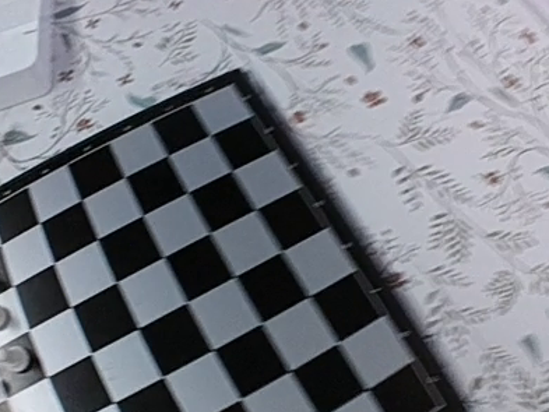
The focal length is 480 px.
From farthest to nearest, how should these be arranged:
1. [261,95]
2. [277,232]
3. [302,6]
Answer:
[302,6] → [261,95] → [277,232]

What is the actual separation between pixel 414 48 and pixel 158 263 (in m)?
0.272

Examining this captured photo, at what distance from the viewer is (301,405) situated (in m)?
0.244

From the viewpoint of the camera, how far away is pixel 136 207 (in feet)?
0.958

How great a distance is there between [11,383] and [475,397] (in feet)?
0.932

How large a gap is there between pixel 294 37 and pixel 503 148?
0.191 m

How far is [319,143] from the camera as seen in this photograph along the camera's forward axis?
0.335 metres

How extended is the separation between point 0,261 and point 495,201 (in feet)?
1.125

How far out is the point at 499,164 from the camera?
13.13 inches

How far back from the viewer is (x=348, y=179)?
0.323m

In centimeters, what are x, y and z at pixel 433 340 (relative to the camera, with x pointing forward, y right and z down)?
(27.7, 9.9, 8.3)

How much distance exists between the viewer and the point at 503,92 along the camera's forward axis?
1.196 feet

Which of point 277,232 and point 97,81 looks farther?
point 97,81

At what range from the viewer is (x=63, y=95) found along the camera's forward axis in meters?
0.351

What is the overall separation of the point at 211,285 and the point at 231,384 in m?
0.058

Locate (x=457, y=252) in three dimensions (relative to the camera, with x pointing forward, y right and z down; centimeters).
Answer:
(30.2, 12.3, 3.0)

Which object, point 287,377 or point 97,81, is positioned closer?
point 287,377

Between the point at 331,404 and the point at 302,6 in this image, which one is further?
the point at 302,6

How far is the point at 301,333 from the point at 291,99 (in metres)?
0.176

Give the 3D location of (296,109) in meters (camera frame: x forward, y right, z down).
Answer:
(0.347, 0.016, -0.071)

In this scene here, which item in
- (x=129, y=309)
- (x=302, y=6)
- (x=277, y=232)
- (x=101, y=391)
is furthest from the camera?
(x=302, y=6)

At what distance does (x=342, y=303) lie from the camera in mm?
269

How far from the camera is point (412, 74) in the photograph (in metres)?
0.367
